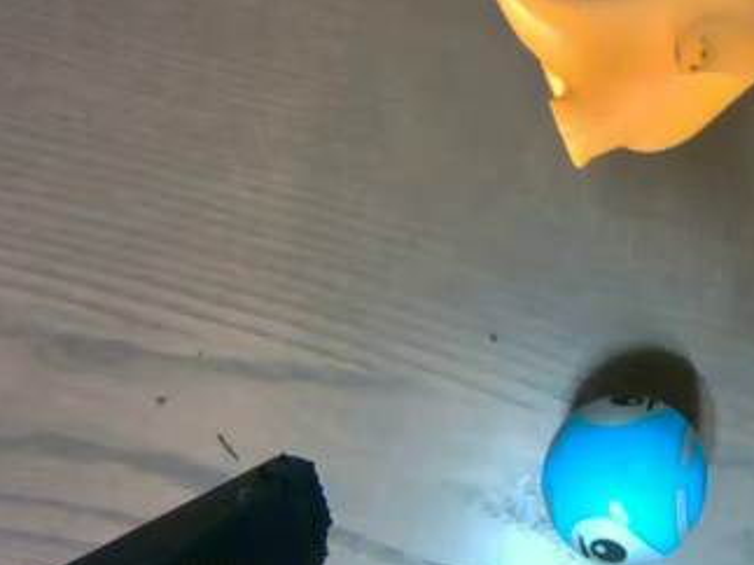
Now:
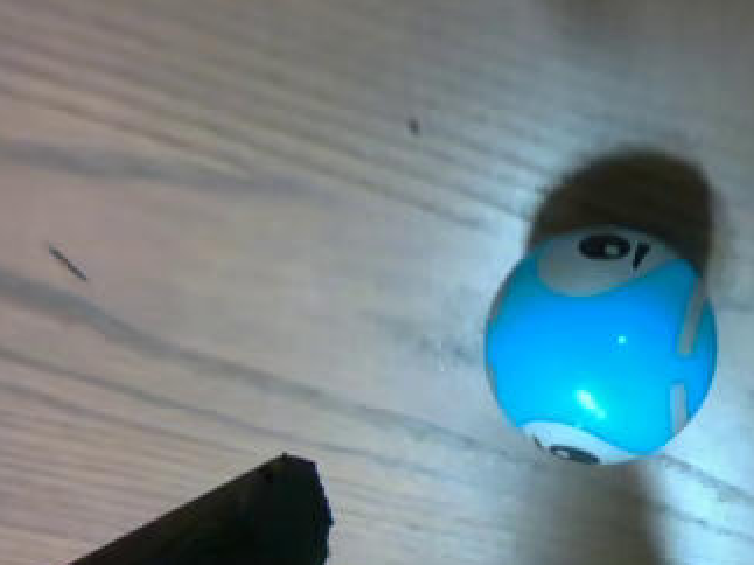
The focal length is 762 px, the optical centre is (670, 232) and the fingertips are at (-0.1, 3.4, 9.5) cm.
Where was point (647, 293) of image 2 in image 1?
[658, 425]
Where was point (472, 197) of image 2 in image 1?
[530, 385]
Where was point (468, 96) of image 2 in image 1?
[532, 316]
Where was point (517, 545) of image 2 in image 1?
out of view
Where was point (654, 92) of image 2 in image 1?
[655, 308]
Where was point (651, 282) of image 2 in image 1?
[660, 419]
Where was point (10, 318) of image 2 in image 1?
[169, 495]
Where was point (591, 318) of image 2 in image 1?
[620, 441]
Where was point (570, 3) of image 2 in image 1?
[602, 254]
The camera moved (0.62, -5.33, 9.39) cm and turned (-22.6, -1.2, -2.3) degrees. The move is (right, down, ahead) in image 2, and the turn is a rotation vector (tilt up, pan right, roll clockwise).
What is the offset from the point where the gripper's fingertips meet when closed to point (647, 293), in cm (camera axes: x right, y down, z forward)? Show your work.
Match in image 1: (658, 425)
Lens distortion: small
Corrected for the turn = (658, 425) rotated by (22.6, 1.2, 2.3) degrees = (673, 119)
Shift in y = 119 - 293 = -174 px
Pixels from centre = 119 - 232 = -113 px
Depth = (focal length * move down - pixels from centre * move ahead) / shift = (762 * (-5.33) - (-113) * 9.39) / (-174) = (-4061.46 - (-1061.07)) / (-174) = -3000.39 / (-174) = 17.2 cm
Right of the camera = (x - centre x) * depth / focal length = (647 - 670) * 17.2 / 762 = -0.5 cm
Down from the camera = (y - centre y) * depth / focal length = (293 - 232) * 17.2 / 762 = 1.4 cm
Offset = (right, down, depth) - fingertips = (-0.5, 1.4, 17.2) - (-0.1, 3.4, 9.5) = (-0.4, -2.0, 7.7) cm
Between the fingers? no
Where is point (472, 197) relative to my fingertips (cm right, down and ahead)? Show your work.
Match in image 1: (530, 385)
Lens distortion: small
Corrected for the turn = (530, 385) rotated by (22.6, 1.2, 2.3) degrees = (547, 75)
Shift in y = 75 - 197 = -122 px
Pixels from centre = 75 - 232 = -157 px
Depth = (focal length * move down - pixels from centre * move ahead) / shift = (762 * (-5.33) - (-157) * 9.39) / (-122) = (-4061.46 - (-1474.23)) / (-122) = -2587.23 / (-122) = 21.2 cm
Right of the camera = (x - centre x) * depth / focal length = (472 - 670) * 21.2 / 762 = -5.5 cm
Down from the camera = (y - centre y) * depth / focal length = (197 - 232) * 21.2 / 762 = -1.0 cm
Offset = (right, down, depth) - fingertips = (-5.5, -1.0, 21.2) - (-0.1, 3.4, 9.5) = (-5.4, -4.4, 11.7) cm
Between the fingers? no
